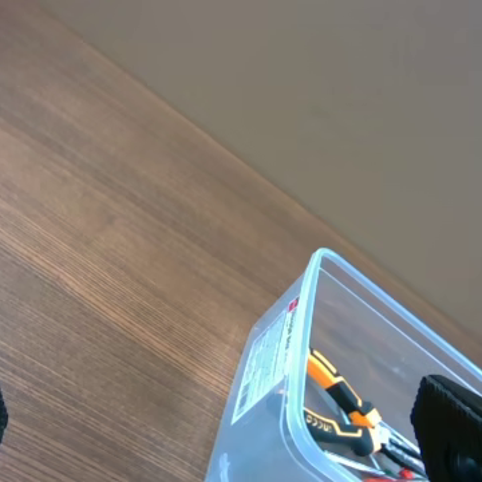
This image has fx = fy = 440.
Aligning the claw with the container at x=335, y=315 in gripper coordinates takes 9.7 cm right and 13.1 cm down.
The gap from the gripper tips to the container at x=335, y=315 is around 26.9 cm.
